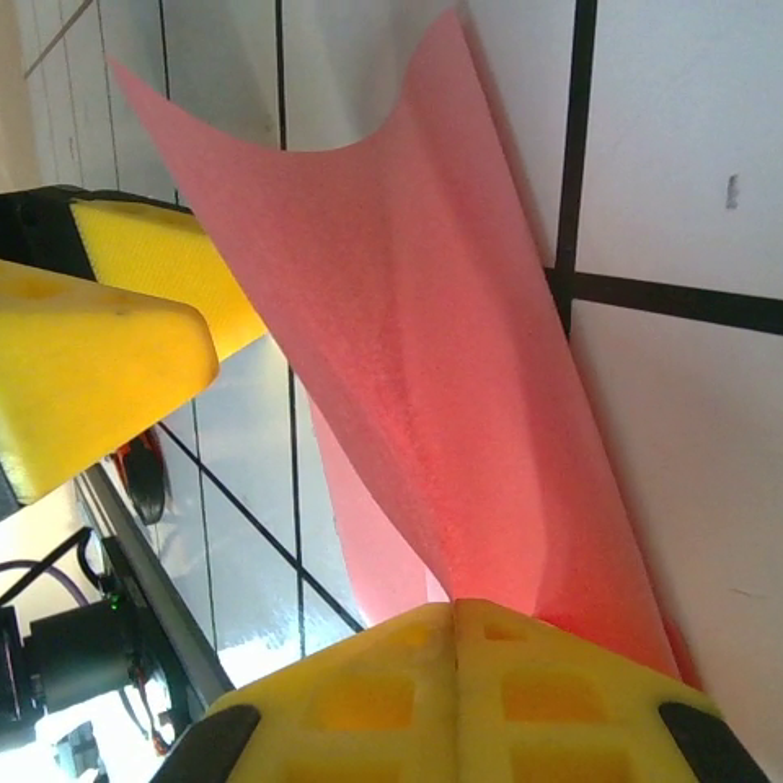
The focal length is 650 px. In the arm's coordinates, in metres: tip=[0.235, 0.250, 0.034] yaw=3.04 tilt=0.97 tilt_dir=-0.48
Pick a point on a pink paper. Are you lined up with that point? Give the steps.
Pink paper: pixel (384, 256)
Going straight down, the gripper lands at: (552, 596)
Offset right in the image ≈ -0.037 m
Offset up in the image ≈ 0.057 m
Image right, in the arm's axes = (cos(yaw), sin(yaw)) = (cos(3.04), sin(3.04)) = (-0.995, 0.101)
Image up, in the arm's axes = (-sin(yaw), cos(yaw)) = (-0.101, -0.995)
Move = offset right * image right + offset up * image up = -0.037 * (-0.995, 0.101) + 0.057 * (-0.101, -0.995) = (0.031, -0.060) m
Goal = tip + move = (0.235, 0.250) + (0.031, -0.060) = (0.266, 0.190) m
Length of the move = sqrt(0.031^2 + (-0.060)^2) = 0.068 m
Lined up (within 0.02 m)? 0.068 >= 0.02, so no
